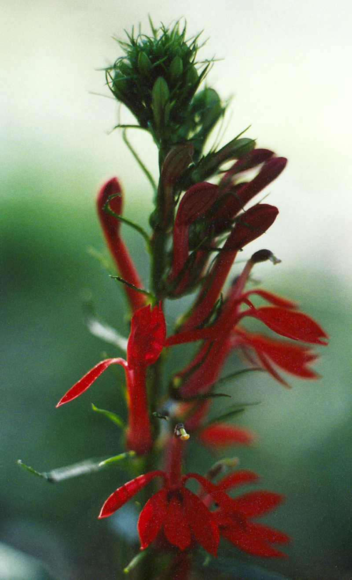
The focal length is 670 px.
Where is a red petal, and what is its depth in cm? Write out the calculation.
Position in the image: (289, 324)
Opposite edges: (245, 310), (326, 337)
Apparent size = √((326 - 245)² + (337 - 310)²) = 85 px
Real size ≈ 1.5 cm
Depth = focal length × real size / apparent size = 670 × 1.5 / 85 = 11.8 cm
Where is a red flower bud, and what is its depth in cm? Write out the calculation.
Position in the image: (118, 242)
Opposite edges: (104, 184), (136, 310)
Apparent size = √((136 - 104)² + (310 - 184)²) = 130 px
Real size ≈ 2.6 cm
Depth = focal length × real size / apparent size = 670 × 2.6 / 130 = 13.4 cm
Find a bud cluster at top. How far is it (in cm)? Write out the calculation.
Position in the image: (165, 87)
Opposite edges: (131, 32), (201, 149)
Apparent size = √((201 - 131)² + (149 - 32)²) = 136 px
Real size ≈ 2.4 cm
Depth = focal length × real size / apparent size = 670 × 2.4 / 136 = 11.8 cm
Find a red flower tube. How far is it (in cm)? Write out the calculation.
Position in the image: (134, 373)
Opposite edges: (127, 447), (147, 306)
Apparent size = √((147 - 127)² + (447 - 306)²) = 142 px
Real size ≈ 2.5 cm
Depth = focal length × real size / apparent size = 670 × 2.5 / 142 = 11.8 cm
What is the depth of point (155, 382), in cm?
12.6
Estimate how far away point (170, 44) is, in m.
0.12
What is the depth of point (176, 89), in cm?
11.9
